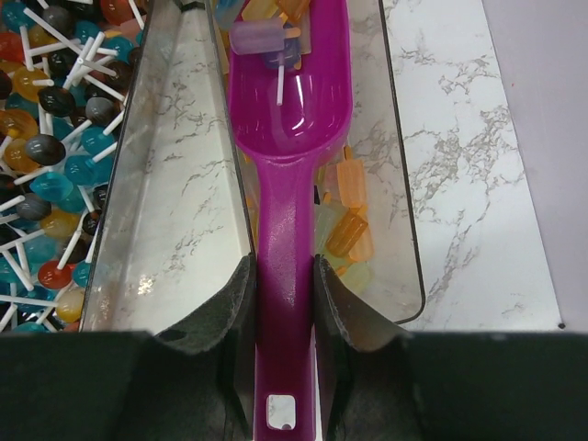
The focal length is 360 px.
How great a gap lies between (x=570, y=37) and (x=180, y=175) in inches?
9.18

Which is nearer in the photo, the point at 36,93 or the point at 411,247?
the point at 36,93

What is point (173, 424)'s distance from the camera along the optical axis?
48 mm

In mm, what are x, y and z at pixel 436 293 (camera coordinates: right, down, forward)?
(97, 48, 240)

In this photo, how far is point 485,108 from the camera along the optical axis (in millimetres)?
245

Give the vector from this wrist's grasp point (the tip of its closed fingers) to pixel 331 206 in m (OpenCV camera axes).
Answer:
(0.024, -0.029, 0.053)

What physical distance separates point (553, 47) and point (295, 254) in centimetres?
20.6

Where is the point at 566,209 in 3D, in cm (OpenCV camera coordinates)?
(18.1, -0.8, 23.5)

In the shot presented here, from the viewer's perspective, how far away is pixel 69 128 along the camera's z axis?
0.570 feet

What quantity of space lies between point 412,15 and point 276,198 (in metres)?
0.177

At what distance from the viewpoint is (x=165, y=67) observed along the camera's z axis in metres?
0.195

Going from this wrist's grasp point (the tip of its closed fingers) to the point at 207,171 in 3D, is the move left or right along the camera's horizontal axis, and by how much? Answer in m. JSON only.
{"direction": "left", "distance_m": 0.047}

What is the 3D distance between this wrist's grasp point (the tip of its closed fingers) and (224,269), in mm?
70

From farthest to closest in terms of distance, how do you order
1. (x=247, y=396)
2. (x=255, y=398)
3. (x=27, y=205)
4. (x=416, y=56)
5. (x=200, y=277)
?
(x=416, y=56) → (x=200, y=277) → (x=27, y=205) → (x=255, y=398) → (x=247, y=396)

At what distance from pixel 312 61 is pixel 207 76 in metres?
0.069

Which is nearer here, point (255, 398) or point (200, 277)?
point (255, 398)

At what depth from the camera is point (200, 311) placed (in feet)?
0.304

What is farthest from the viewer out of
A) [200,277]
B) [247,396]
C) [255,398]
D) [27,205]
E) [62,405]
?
[200,277]

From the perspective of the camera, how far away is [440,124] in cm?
23.8

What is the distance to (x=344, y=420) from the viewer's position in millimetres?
69

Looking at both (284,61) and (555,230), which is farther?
(555,230)

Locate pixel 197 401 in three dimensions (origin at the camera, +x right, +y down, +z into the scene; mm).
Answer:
(-14, 27, 54)

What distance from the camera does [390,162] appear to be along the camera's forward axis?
230 millimetres

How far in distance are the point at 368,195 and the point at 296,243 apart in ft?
0.342

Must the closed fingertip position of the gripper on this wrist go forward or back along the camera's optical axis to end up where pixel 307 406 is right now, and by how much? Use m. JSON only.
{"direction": "back", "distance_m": 0.025}

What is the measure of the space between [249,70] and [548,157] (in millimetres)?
203

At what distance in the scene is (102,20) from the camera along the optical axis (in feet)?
0.573
